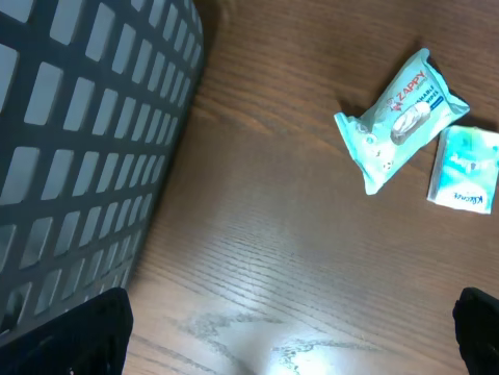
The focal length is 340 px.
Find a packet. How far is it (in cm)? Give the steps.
Location: (415, 109)
Edge pixels: (351, 156), (446, 84)
Apparent span = sqrt((446 - 351)**2 + (156 - 84)**2) = 119 px
Real span ~ 10.5 cm
Depth = focal length * real span / apparent span = 340 * 10.5 / 119 = 30.0 cm
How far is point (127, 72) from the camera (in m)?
0.200
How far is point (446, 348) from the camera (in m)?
0.341
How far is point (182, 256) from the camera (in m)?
0.358
